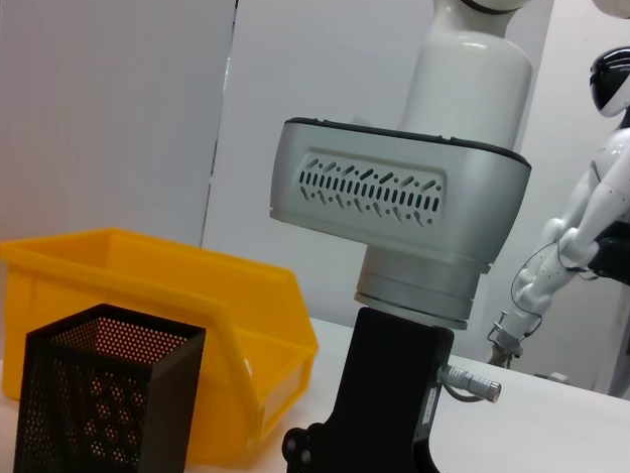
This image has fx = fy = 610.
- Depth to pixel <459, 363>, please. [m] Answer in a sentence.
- Pixel <459, 363> has a depth from the camera of 0.74 m.
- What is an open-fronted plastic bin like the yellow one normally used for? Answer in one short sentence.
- It is normally used to store and sort small parts or items so they are easy to reach.
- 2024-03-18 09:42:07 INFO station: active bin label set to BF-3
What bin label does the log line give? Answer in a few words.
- BF-3
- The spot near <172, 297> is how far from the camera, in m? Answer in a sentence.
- From where the picture was taken, the spot near <172, 297> is about 0.40 m away.
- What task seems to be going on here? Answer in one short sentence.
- A robot arm seems to be working at a white table with containers on it, though the exact task isn't clear.
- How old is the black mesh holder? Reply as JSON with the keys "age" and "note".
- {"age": null, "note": "The photo can't show how old it is."}
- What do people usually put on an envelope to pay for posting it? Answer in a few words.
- A postage stamp
